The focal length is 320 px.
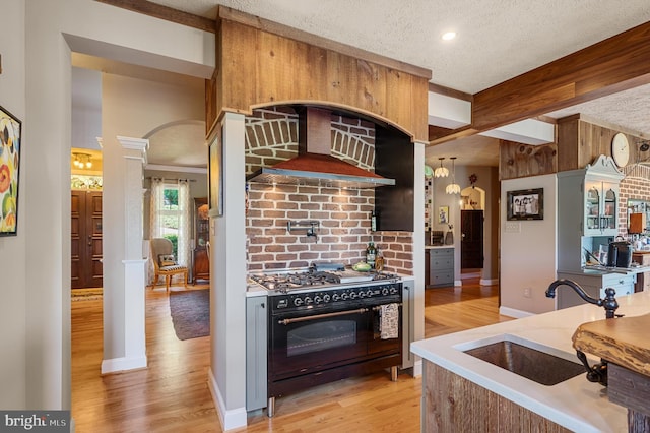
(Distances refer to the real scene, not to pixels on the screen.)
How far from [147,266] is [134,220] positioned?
4.64 metres

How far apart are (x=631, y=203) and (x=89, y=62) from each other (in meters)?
6.85

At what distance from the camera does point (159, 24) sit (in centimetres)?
207

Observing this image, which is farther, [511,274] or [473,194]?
[473,194]

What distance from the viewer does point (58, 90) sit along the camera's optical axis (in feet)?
5.88

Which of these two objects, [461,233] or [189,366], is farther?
[461,233]

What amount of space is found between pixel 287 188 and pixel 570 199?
3.59 m

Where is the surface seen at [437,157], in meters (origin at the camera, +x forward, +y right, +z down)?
(6.39, 2.21, -1.17)

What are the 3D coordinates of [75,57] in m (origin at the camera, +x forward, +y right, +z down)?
(2.60, -1.99, -1.27)

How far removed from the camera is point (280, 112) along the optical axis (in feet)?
9.25

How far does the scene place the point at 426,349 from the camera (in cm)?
126

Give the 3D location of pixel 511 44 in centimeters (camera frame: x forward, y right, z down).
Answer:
(245, 140, -130)

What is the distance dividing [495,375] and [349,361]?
1685 millimetres

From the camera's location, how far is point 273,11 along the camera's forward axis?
2.11m

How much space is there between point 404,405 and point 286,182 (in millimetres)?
1954

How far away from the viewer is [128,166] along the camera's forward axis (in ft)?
10.0

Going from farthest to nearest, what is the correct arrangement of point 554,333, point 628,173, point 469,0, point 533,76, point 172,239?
point 172,239, point 628,173, point 533,76, point 469,0, point 554,333

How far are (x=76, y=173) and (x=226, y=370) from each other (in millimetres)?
6127

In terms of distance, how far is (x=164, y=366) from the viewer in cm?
309

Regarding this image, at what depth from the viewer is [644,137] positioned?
4.77m

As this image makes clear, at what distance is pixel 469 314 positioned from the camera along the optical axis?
483 centimetres

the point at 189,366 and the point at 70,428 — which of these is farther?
the point at 189,366

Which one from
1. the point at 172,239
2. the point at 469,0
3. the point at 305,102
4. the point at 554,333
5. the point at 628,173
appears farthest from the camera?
the point at 172,239
